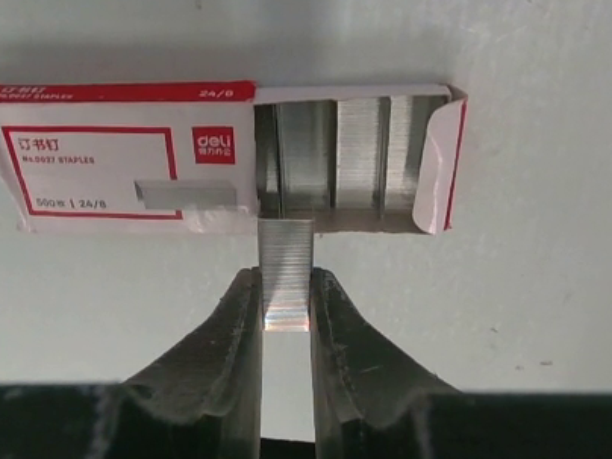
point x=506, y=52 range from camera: 135 mm
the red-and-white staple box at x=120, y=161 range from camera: 144 mm
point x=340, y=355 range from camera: 91 mm
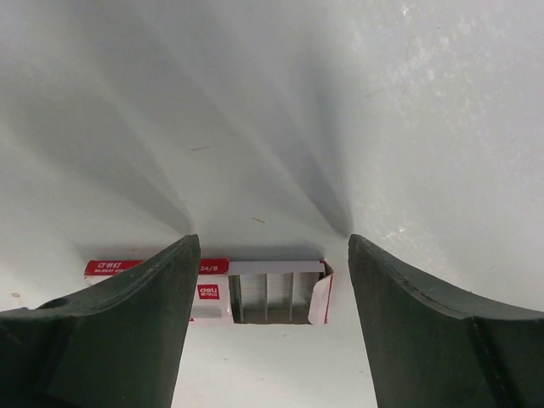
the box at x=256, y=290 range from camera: 170 mm
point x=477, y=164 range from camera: 129 mm
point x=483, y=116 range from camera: 118 mm
